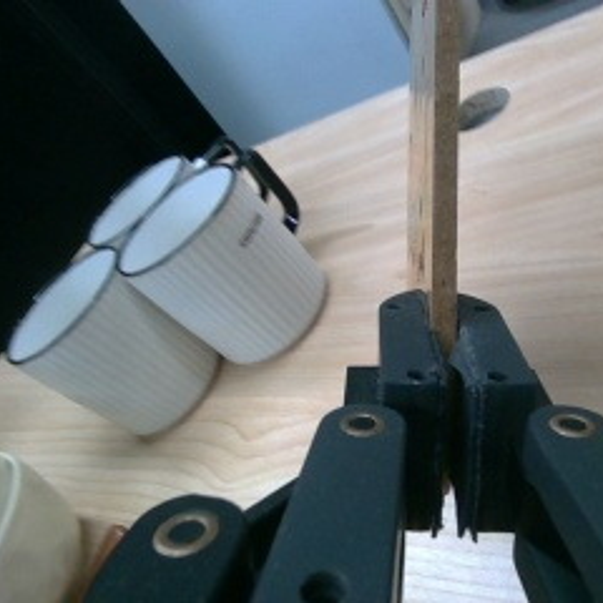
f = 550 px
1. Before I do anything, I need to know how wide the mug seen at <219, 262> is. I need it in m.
0.082 meters wide.
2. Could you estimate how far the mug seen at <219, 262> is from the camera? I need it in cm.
It's 28.6 centimeters away.
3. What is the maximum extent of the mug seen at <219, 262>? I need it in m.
My estimate is 0.122 meters.
